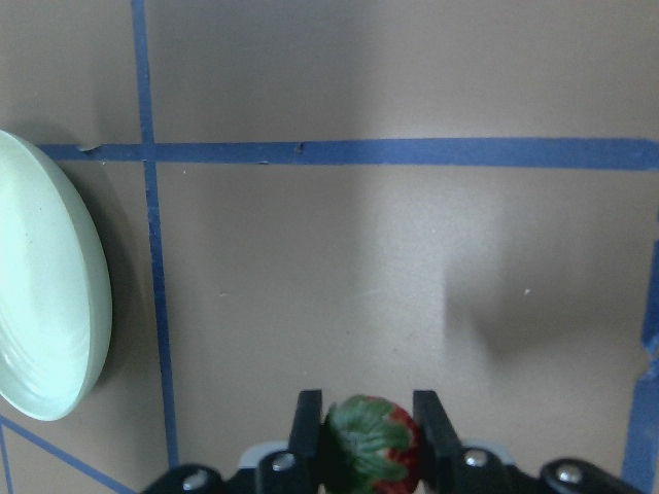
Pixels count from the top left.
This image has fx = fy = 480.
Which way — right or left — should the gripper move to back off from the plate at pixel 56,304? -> Right
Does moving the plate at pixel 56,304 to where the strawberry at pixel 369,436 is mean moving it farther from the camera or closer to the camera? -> Closer
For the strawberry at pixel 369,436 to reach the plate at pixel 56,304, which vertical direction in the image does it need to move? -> Up
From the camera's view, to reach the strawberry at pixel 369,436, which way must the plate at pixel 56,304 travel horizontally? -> Right
